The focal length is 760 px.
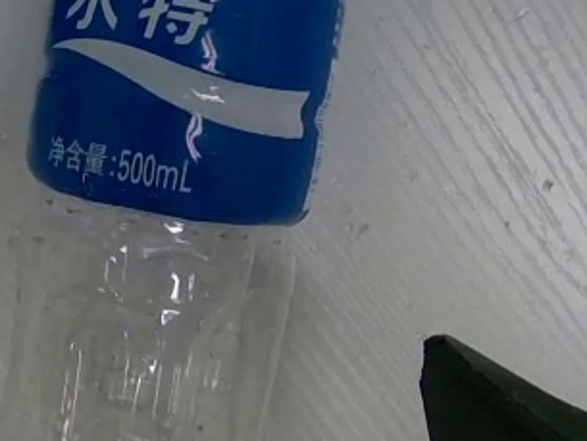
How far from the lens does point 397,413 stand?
214 mm

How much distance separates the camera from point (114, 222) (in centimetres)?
20.3

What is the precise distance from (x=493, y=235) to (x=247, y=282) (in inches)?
2.65

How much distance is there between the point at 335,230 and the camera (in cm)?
20.7

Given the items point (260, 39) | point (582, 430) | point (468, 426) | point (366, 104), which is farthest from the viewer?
point (366, 104)

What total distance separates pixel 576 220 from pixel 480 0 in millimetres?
63

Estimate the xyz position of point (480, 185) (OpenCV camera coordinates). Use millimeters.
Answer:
(49, -9, 207)

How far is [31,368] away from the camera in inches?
8.17

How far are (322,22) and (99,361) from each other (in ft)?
0.37

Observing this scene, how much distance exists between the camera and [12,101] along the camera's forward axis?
0.651 feet

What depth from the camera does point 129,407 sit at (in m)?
0.21

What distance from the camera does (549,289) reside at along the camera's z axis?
0.694 feet

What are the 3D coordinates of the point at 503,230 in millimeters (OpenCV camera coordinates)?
(56, 3, 209)

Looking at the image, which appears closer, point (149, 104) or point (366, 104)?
point (149, 104)

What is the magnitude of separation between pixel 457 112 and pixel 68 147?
0.11 m

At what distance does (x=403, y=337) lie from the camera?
0.693 feet

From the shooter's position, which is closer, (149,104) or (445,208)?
(149,104)

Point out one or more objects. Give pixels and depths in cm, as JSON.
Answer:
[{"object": "bottle", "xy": [174, 174], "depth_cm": 14.1}]
